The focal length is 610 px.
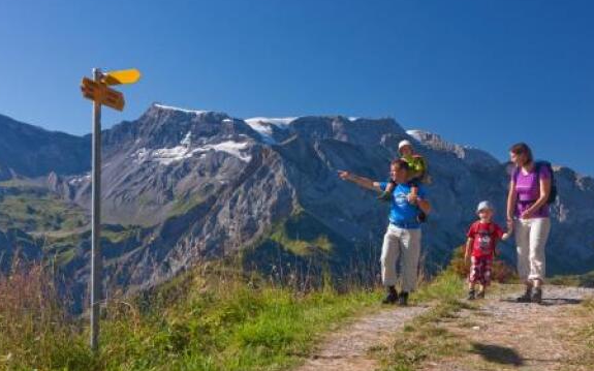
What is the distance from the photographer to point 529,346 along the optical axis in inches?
309

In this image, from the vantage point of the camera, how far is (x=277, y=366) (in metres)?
6.80

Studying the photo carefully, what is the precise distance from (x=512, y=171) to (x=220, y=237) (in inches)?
233

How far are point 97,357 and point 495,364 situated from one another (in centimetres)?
444

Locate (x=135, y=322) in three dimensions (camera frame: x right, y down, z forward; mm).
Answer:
(-2058, 1756, 7753)

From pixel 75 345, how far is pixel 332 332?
364cm

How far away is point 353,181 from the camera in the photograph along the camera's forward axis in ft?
35.1

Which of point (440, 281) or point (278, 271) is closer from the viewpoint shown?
point (278, 271)

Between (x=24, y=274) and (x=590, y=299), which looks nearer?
(x=24, y=274)

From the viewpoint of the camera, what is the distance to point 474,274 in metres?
12.3

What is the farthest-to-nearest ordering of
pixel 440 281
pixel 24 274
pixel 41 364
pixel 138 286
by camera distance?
pixel 440 281 → pixel 138 286 → pixel 24 274 → pixel 41 364

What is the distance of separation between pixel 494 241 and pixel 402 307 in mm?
2828

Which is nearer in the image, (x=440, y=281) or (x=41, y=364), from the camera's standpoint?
(x=41, y=364)

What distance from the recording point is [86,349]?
6.52 m

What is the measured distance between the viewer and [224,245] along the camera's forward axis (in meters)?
10.9

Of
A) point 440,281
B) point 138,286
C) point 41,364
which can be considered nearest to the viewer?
point 41,364

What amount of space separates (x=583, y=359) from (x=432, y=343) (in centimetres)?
177

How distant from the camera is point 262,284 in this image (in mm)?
11094

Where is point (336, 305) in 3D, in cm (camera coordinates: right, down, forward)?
(71, 217, 1096)

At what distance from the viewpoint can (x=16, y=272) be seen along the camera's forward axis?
7174 mm

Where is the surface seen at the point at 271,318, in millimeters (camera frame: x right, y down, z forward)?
(-390, 2015, 9143)

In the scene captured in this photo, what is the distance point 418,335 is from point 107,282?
438 cm

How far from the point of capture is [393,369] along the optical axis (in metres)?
6.48
